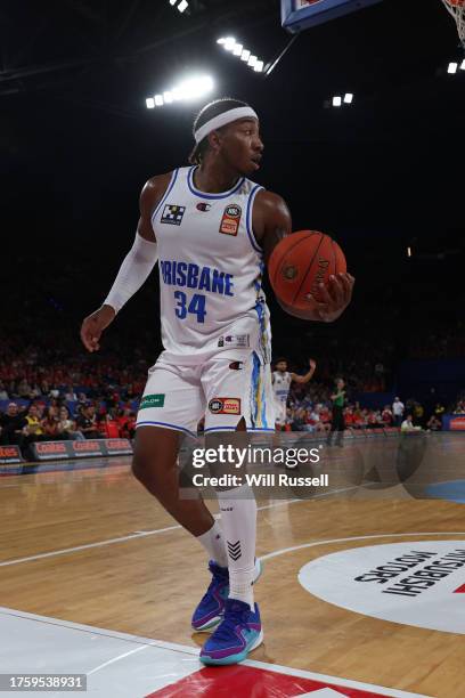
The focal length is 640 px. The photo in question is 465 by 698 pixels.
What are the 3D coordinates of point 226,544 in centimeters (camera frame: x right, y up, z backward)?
(-2, -77, -251)

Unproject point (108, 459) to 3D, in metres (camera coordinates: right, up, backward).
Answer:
(-2.49, -2.21, -12.77)

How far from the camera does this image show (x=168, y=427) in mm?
2551

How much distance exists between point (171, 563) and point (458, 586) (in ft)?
5.34

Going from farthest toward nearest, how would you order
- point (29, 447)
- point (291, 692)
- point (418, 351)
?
point (418, 351)
point (29, 447)
point (291, 692)

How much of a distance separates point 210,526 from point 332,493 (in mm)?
4628

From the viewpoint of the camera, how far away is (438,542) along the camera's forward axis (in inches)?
168

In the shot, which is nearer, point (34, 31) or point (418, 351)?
point (34, 31)

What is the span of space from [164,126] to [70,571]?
592 inches

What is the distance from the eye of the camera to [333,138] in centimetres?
1977

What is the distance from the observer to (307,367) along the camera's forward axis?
28.2m

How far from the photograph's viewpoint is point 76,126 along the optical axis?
1652cm

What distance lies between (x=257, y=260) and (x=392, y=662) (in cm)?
160

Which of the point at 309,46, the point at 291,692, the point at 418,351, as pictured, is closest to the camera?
the point at 291,692

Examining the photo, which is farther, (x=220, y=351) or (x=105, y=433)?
(x=105, y=433)

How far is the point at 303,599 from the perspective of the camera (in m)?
3.00

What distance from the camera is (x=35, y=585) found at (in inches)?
130

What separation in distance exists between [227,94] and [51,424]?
337 inches

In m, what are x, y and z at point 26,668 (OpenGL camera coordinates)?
(-0.69, -1.07, -2.12)

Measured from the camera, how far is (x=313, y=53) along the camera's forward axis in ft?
48.6

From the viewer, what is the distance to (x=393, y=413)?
78.2 ft

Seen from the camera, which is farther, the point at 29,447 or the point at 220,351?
the point at 29,447

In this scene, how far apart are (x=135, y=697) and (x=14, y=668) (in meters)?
0.49
